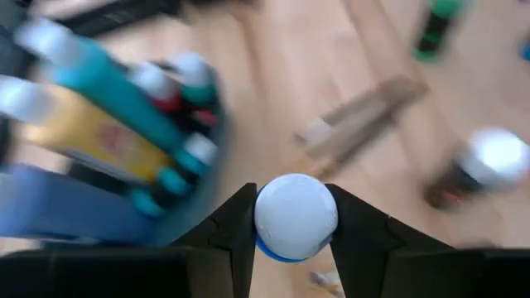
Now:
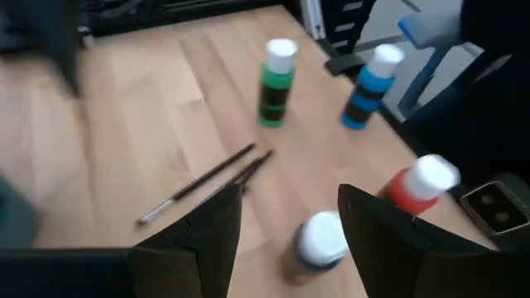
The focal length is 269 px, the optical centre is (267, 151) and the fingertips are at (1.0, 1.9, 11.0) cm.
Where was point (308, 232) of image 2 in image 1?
[474, 151]
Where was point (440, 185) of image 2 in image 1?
out of view
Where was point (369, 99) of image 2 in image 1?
out of view
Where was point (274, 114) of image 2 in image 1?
[434, 46]
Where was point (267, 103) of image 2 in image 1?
[426, 33]
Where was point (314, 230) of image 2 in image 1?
[482, 149]
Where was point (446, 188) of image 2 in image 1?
out of view
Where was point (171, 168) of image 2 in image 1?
[323, 94]
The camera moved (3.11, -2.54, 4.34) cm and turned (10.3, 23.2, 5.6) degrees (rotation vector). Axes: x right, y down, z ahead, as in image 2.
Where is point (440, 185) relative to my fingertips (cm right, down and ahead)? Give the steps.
Same point in image 1: out of view, so can't triangulate
Depth by eye ≈ 18.1 cm
Right of the camera ≈ 11.8 cm
Down from the camera ≈ 2.3 cm
Offset = (right, down, depth) - fingertips = (11.8, 2.3, 18.1) - (1.0, 1.9, 11.0) = (10.8, 0.4, 7.1) cm
Between the fingers? no
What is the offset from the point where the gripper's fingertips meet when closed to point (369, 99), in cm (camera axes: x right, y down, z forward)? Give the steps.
Same point in image 1: out of view, so can't triangulate
Depth by eye ≈ 28.6 cm
Right of the camera ≈ 11.0 cm
Down from the camera ≈ -5.5 cm
Offset = (right, down, depth) - fingertips = (11.0, -5.5, 28.6) - (1.0, 1.9, 11.0) = (10.0, -7.4, 17.6) cm
Between the fingers? no
